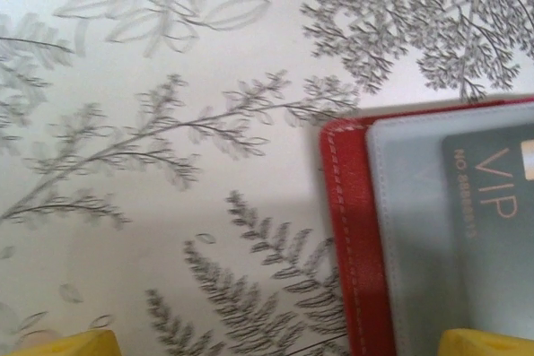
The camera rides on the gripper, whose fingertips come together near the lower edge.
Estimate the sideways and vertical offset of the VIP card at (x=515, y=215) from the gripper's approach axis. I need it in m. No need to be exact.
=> 0.06 m to the right; 0.03 m up.
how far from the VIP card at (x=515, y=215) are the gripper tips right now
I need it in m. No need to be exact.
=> Roughly 0.07 m.
